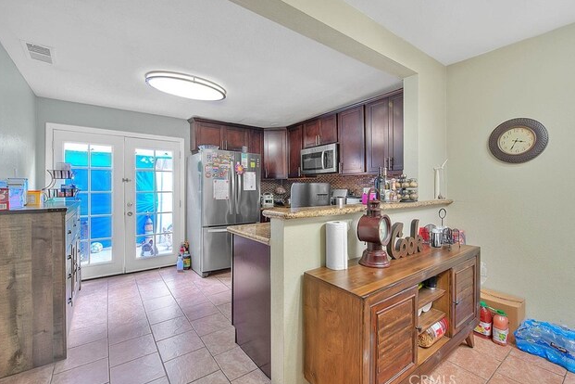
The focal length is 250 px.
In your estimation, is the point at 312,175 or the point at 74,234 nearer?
the point at 74,234

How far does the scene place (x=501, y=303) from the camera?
2.12m

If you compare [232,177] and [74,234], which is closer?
[74,234]

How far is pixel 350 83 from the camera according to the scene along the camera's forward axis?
9.12 feet

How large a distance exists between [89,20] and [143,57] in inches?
18.9

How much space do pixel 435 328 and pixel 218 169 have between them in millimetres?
3108

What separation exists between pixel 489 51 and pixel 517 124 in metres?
0.71

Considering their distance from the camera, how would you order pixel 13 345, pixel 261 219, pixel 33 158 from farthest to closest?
pixel 261 219 > pixel 33 158 > pixel 13 345

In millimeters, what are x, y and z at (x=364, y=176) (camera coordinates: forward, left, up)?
(3740, -1154, 230)

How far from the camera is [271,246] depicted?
5.01 ft

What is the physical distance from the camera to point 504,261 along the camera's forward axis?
2.22 meters

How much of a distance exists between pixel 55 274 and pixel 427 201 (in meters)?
2.99

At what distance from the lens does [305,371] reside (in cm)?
150

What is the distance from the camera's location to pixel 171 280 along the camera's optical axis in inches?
135

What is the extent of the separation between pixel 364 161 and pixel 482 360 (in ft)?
7.28

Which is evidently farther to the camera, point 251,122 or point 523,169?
point 251,122

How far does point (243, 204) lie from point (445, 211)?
2.72 meters

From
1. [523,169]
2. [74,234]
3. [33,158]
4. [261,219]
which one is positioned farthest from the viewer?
[261,219]

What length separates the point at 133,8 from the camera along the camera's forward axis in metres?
1.59

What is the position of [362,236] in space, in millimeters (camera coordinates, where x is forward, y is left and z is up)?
(1562, -470, -275)

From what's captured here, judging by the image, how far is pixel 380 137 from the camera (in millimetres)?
3083

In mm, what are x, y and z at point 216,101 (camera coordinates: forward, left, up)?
(3300, 951, 1204)

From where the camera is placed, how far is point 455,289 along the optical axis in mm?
1735
